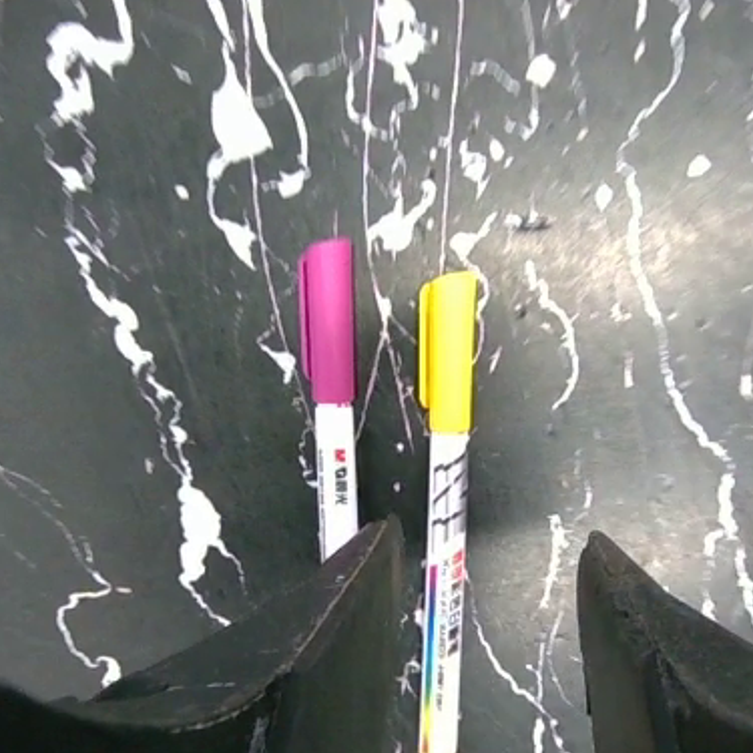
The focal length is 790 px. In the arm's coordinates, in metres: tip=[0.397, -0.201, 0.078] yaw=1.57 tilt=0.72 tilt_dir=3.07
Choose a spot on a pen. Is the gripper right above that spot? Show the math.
Pen: pixel (444, 384)
Spot straight below the gripper: (476, 474)
Error right in the picture ≈ -0.009 m
Error up in the picture ≈ 0.025 m
Picture right, in the arm's axes = (cos(yaw), sin(yaw)) = (cos(1.57), sin(1.57)) = (0.001, 1.000)
Picture up, in the arm's axes = (-sin(yaw), cos(yaw)) = (-1.000, 0.001)
Move = error right × picture right + error up × picture up = -0.009 × (0.001, 1.000) + 0.025 × (-1.000, 0.001) = (-0.025, -0.009) m
Goal = tip + move = (0.397, -0.201) + (-0.025, -0.009) = (0.372, -0.210) m
Length of the move = √((-0.025)² + (-0.009)²) = 0.027 m
Lined up (within 0.02 m)? 0.027 ≥ 0.02, so no
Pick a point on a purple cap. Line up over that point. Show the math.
Purple cap: pixel (324, 284)
Spot straight below the gripper: (476, 474)
Error right in the picture ≈ -0.039 m
Error up in the picture ≈ 0.051 m
Picture right, in the arm's axes = (cos(yaw), sin(yaw)) = (cos(1.57), sin(1.57)) = (0.001, 1.000)
Picture up, in the arm's axes = (-sin(yaw), cos(yaw)) = (-1.000, 0.001)
Move = error right × picture right + error up × picture up = -0.039 × (0.001, 1.000) + 0.051 × (-1.000, 0.001) = (-0.051, -0.039) m
Goal = tip + move = (0.397, -0.201) + (-0.051, -0.039) = (0.346, -0.240) m
Length of the move = √((-0.051)² + (-0.039)²) = 0.064 m
Lined up before moving (within 0.02 m)? 0.064 ≥ 0.02, so no
